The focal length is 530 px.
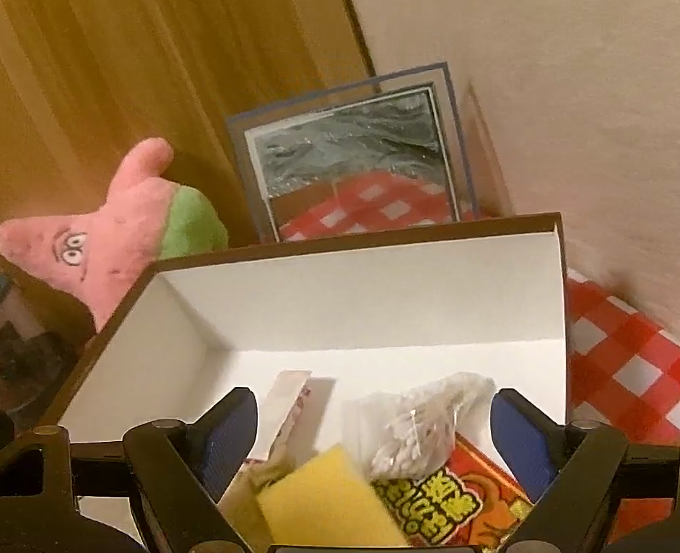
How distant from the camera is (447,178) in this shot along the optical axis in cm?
45.6

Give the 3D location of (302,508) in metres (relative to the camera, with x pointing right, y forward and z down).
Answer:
(-0.024, 0.308, 0.142)

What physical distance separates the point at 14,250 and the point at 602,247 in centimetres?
55.6

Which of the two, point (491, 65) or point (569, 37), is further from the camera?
point (491, 65)

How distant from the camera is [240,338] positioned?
485 mm

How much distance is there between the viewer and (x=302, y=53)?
0.573 metres

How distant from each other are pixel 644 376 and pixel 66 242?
1.742 feet

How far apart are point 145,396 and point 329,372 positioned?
15.8cm

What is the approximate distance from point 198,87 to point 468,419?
431mm

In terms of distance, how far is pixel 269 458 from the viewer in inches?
13.98

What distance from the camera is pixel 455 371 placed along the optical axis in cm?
39.3

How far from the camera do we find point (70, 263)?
49.7 cm

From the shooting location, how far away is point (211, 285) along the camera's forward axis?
1.457ft

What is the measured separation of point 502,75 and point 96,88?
0.401 metres

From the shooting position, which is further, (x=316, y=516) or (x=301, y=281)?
(x=301, y=281)

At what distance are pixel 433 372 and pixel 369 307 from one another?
7.0 centimetres

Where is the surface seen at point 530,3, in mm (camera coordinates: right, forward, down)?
(128, 316, -186)

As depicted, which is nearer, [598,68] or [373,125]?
[598,68]

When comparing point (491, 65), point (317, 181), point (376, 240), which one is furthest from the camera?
point (317, 181)

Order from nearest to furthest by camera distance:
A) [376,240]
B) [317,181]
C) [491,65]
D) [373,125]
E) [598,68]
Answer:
[598,68], [376,240], [491,65], [373,125], [317,181]

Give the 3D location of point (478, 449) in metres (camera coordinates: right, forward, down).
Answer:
(0.091, 0.335, 0.115)

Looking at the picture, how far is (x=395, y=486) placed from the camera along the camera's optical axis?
1.093 feet

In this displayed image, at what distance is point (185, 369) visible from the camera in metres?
0.475
